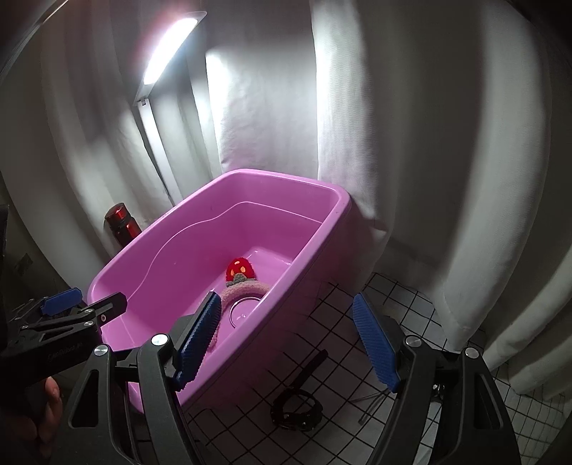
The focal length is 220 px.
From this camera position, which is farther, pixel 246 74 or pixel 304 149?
pixel 304 149

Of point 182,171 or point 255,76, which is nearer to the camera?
point 255,76

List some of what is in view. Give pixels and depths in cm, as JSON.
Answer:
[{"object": "white curtain", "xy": [411, 125], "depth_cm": 21.3}]

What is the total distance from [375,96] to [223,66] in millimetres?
253

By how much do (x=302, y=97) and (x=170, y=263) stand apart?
364 millimetres

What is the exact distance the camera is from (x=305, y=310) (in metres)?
0.331

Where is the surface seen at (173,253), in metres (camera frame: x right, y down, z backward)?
(-0.197, 0.015, -0.343)

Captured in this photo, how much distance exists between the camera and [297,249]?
42.5 cm

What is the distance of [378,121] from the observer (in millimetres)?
191

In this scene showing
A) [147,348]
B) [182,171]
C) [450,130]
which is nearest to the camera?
[147,348]

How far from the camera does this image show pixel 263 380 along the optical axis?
0.956 feet

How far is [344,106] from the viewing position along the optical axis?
0.202 m

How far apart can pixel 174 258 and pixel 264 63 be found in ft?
1.197

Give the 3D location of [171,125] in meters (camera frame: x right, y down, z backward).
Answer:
(-0.290, -0.294, -0.432)

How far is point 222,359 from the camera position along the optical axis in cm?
14.7

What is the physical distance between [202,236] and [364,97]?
1.122 feet

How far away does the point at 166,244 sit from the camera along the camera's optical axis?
32.7cm

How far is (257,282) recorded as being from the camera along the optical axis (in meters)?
0.392
